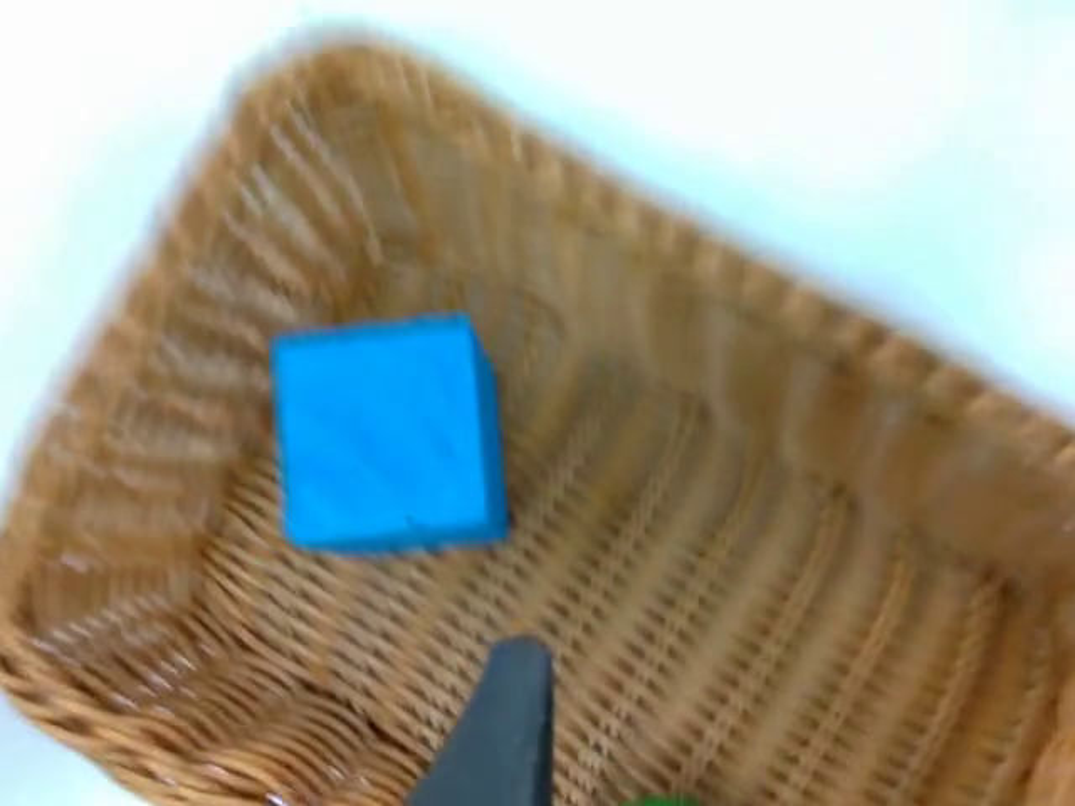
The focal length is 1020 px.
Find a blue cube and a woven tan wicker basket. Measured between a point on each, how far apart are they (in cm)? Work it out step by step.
Blue cube: at (387, 407), depth ≈ 25.4 cm
Woven tan wicker basket: at (790, 554), depth ≈ 29.7 cm
Gap in the image plane ≈ 11.8 cm
Depth gap = 29.7 − 25.4 = 4.3 cm
Straight-line distance = √(gap in the image plane² + depth gap²) = √(11.8² + 4.3²) = 12.6 cm
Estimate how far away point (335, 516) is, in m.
0.25
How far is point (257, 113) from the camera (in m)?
0.27
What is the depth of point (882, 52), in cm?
32.7
